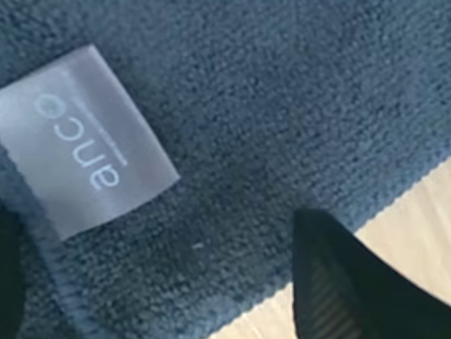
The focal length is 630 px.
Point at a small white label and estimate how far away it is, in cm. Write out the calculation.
Location: (79, 138)
Edge pixels: (36, 72), (124, 214)
Size in pixels = √((124 - 36)² + (214 - 72)²) = 167 px
Real size ≈ 2.6 cm
Depth = focal length × real size / size in pixels = 630 × 2.6 / 167 = 9.8 cm
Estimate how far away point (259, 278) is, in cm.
10.9
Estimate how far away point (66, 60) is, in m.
0.092
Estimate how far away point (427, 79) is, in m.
0.118
